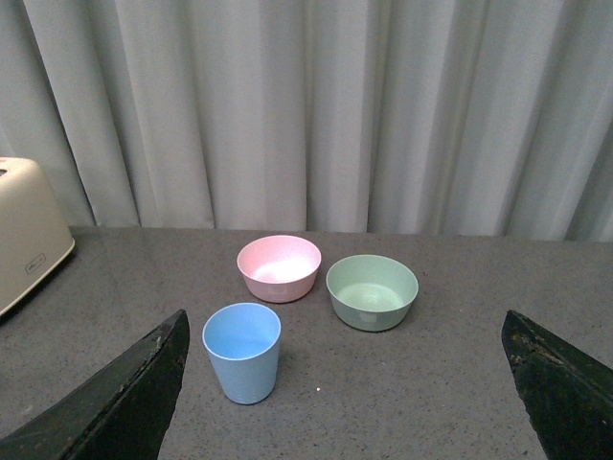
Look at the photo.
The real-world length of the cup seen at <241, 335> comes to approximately 4.0 inches.
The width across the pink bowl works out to 4.4 inches.
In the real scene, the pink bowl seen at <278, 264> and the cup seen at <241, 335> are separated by 7.8 inches, point to point.
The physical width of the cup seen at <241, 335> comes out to 2.6 inches.
